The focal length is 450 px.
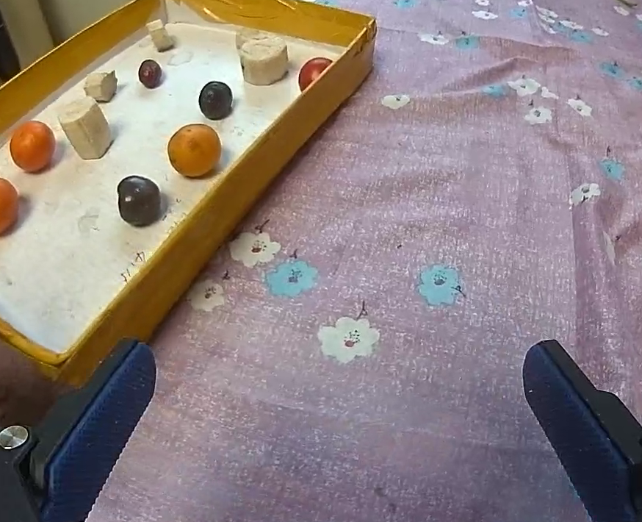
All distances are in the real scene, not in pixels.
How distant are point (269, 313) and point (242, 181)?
0.215 ft

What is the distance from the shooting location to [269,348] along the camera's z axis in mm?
195

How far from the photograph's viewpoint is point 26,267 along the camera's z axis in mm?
220

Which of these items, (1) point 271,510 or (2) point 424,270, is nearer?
(1) point 271,510

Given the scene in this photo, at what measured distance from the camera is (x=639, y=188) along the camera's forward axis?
0.23 m

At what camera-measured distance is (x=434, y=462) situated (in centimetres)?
15.9

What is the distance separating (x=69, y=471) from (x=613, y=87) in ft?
1.35

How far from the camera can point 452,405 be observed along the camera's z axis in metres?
0.17

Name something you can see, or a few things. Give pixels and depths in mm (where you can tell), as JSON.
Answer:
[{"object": "shallow yellow-rimmed tray", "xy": [266, 156], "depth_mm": 229}, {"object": "cherry tomato", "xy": [314, 73]}]

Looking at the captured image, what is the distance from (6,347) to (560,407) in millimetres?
247

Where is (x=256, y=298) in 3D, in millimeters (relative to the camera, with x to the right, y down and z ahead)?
(-30, 18, 211)

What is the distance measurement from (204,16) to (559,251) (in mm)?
357

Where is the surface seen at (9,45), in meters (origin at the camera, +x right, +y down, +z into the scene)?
(-1.255, -0.808, 1.329)

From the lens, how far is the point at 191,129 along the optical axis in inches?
9.52

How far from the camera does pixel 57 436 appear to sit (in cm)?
7.0

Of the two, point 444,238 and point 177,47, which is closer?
point 444,238

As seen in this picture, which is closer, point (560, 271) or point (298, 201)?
point (560, 271)

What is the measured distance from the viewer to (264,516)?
0.492ft
